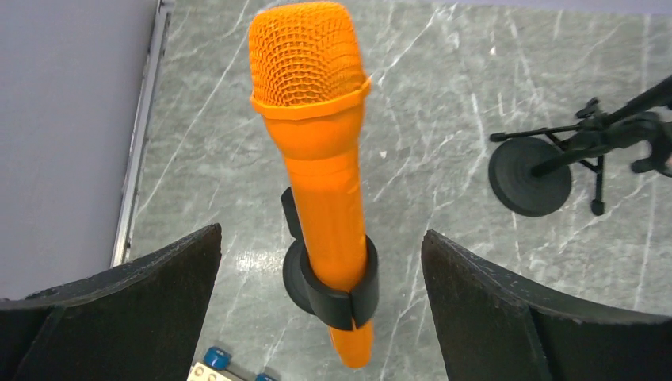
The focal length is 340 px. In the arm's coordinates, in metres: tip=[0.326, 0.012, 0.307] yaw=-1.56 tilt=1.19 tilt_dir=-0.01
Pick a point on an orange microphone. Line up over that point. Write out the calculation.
Orange microphone: at (311, 82)
Where the gripper would land: (320, 240)
Error right in the image ≈ -0.006 m
Error up in the image ≈ 0.046 m
Image right, in the arm's axes = (cos(yaw), sin(yaw)) = (cos(-1.56), sin(-1.56)) = (0.011, -1.000)
Image up, in the arm's axes = (-sin(yaw), cos(yaw)) = (1.000, 0.011)
Move = error right × image right + error up × image up = -0.006 × (0.011, -1.000) + 0.046 × (1.000, 0.011) = (0.046, 0.007) m
Target = tip + move = (0.326, 0.012) + (0.046, 0.007) = (0.372, 0.019) m
Length of the move = √(0.046² + 0.007²) = 0.047 m
Lined up already (within 0.02 m)? 0.047 ≥ 0.02, so no
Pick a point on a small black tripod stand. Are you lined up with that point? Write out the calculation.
Small black tripod stand: at (528, 170)
Where the gripper would land: (320, 240)
Error right in the image ≈ 0.285 m
Error up in the image ≈ 0.144 m
Image right, in the arm's axes = (cos(yaw), sin(yaw)) = (cos(-1.56), sin(-1.56)) = (0.011, -1.000)
Image up, in the arm's axes = (-sin(yaw), cos(yaw)) = (1.000, 0.011)
Move = error right × image right + error up × image up = 0.285 × (0.011, -1.000) + 0.144 × (1.000, 0.011) = (0.147, -0.283) m
Target = tip + move = (0.326, 0.012) + (0.147, -0.283) = (0.473, -0.271) m
Length of the move = √(0.147² + (-0.283)²) = 0.319 m
Lined up (within 0.02 m)? 0.319 ≥ 0.02, so no
